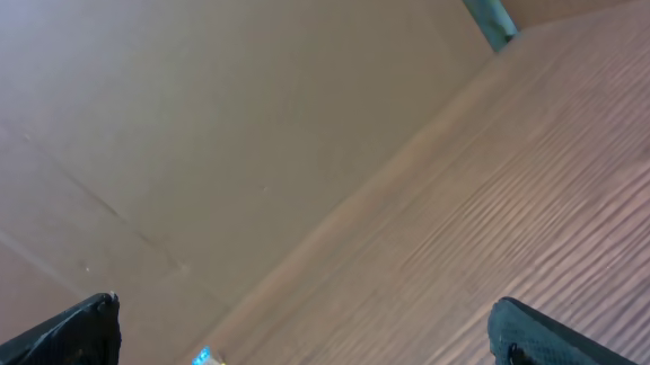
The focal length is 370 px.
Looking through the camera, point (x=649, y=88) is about 0.346 m away.
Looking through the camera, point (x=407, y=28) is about 0.617 m away.
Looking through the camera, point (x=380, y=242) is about 0.470 m away.
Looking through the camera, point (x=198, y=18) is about 0.533 m away.
